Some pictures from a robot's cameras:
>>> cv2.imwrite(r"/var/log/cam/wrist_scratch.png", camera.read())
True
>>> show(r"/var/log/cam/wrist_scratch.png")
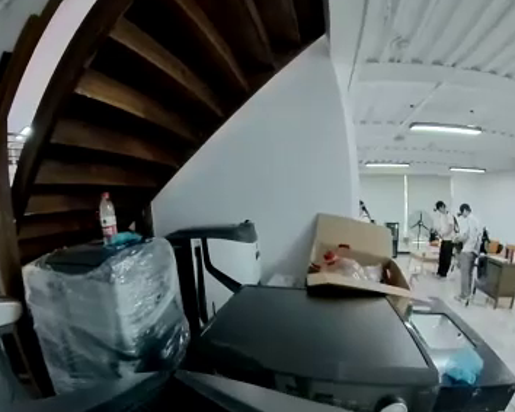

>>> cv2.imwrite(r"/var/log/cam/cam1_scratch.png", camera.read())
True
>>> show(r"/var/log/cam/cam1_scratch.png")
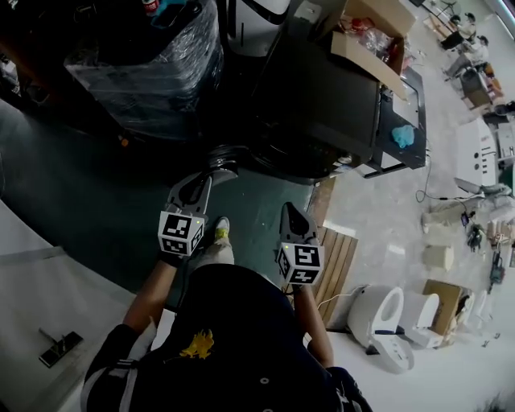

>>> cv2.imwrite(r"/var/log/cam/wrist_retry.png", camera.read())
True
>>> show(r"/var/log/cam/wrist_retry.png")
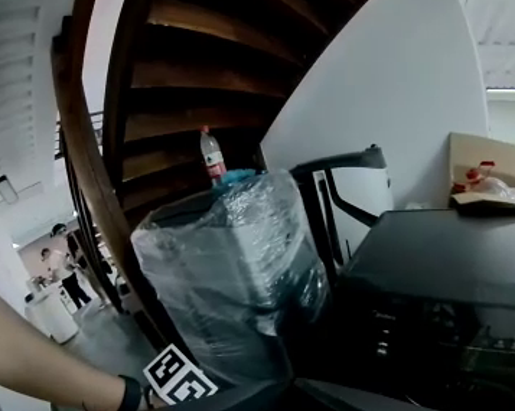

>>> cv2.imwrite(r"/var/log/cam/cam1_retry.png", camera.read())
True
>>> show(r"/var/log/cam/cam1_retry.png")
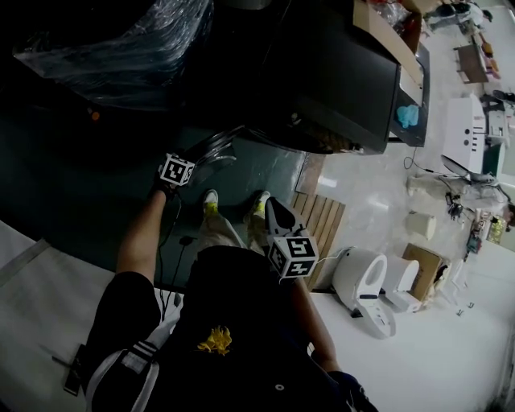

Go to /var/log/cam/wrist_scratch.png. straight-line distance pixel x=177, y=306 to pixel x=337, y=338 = 27.1 in
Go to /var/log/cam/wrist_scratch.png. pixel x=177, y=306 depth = 34.8 in
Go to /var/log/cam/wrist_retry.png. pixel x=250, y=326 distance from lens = 25.6 in
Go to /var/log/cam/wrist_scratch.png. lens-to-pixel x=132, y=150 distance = 51.0 in
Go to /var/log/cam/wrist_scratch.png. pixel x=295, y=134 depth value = 69.9 in
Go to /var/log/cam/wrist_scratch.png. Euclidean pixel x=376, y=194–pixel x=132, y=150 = 245.9 in
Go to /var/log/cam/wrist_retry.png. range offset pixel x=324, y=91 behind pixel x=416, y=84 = 14.5 in
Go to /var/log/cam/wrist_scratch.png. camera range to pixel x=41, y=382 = 25.0 in
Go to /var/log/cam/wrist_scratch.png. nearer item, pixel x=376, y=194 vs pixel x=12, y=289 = pixel x=12, y=289
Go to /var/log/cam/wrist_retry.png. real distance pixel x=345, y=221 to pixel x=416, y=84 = 41.5 in
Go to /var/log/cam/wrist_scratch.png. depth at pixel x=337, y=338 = 20.6 in
